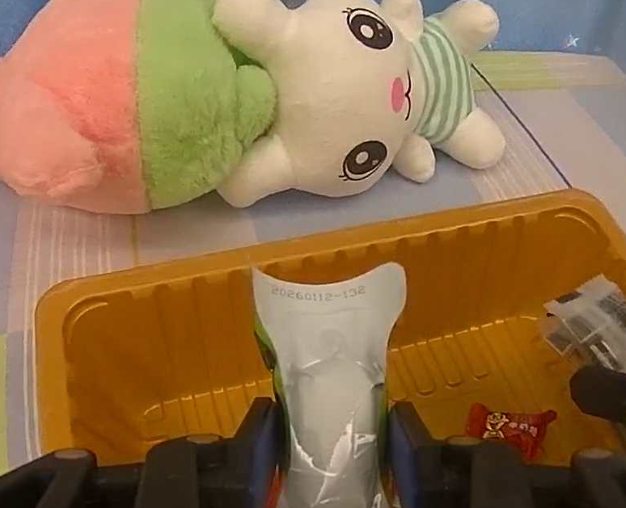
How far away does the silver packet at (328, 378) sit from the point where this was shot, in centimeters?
14.5 centimeters
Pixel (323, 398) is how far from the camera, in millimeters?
143 millimeters
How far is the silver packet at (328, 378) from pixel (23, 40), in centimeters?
26.5 centimeters
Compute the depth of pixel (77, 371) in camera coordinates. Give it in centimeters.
22.0 centimeters
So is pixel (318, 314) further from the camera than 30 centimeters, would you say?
No
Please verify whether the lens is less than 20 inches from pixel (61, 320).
Yes
